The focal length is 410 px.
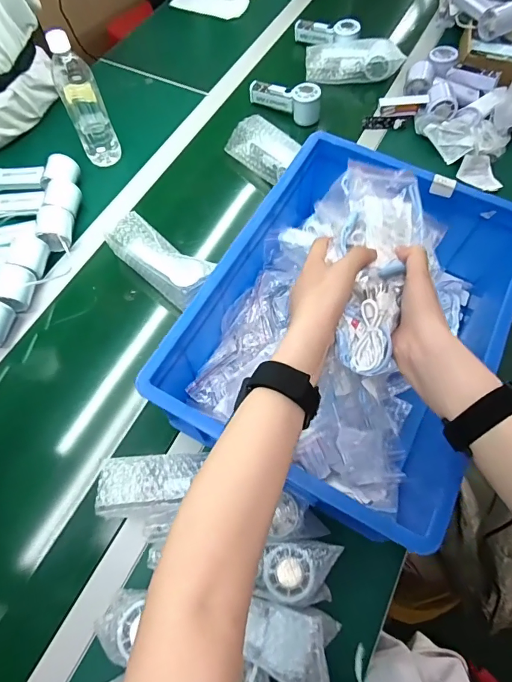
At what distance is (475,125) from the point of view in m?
0.82

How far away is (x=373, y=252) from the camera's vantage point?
37.6cm

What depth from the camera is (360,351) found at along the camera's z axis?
357 mm

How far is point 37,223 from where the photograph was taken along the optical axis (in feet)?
2.26

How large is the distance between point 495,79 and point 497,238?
1.476ft

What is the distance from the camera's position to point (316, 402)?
32.1 cm

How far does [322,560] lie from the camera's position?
454 millimetres

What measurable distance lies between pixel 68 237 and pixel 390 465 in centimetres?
62.3

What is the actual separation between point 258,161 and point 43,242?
0.41m

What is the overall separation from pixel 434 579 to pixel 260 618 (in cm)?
62.8

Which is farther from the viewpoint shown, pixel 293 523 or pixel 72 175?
pixel 72 175

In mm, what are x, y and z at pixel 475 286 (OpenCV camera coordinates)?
(360, -89, 665)

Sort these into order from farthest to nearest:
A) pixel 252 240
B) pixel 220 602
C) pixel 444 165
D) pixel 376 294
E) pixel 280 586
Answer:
pixel 444 165
pixel 252 240
pixel 280 586
pixel 376 294
pixel 220 602

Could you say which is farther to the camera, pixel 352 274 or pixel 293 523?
pixel 293 523

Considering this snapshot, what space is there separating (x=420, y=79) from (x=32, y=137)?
825 mm

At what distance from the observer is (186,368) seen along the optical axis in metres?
0.53

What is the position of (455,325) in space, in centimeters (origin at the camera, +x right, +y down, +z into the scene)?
(30.4, -2.3, 61.7)

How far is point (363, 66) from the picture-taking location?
0.88 meters

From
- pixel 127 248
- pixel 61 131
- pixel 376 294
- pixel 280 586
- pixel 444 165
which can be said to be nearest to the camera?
pixel 376 294

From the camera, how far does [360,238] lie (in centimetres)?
38.7

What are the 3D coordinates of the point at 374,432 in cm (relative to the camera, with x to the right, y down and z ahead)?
(15.4, 11.9, 52.6)

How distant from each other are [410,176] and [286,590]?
46.8cm

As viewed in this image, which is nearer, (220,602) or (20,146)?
(220,602)
